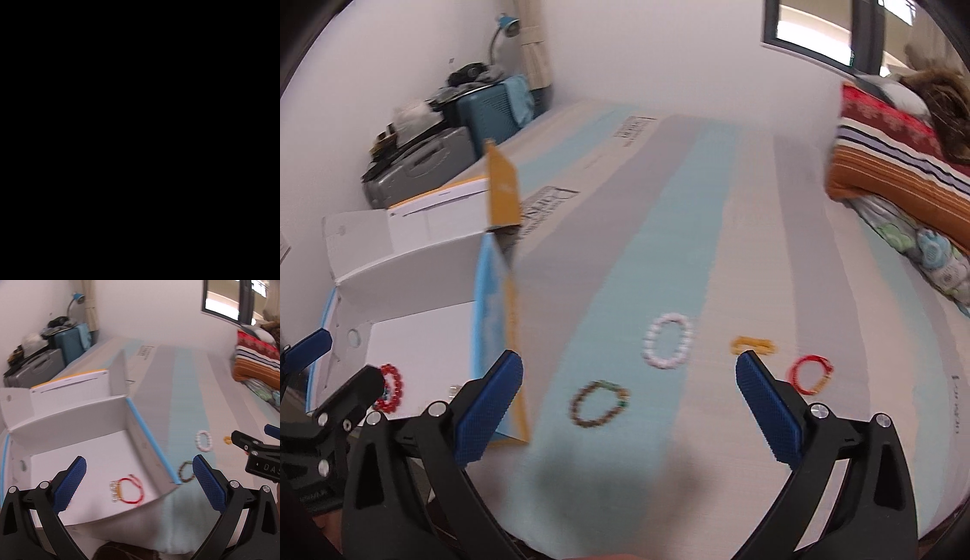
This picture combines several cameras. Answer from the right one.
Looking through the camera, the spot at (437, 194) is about 43 cm away.
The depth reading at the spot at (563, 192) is 58 cm.
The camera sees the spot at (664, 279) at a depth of 40 cm.
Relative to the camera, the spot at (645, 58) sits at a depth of 82 cm.
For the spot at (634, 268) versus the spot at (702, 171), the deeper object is the spot at (702, 171).
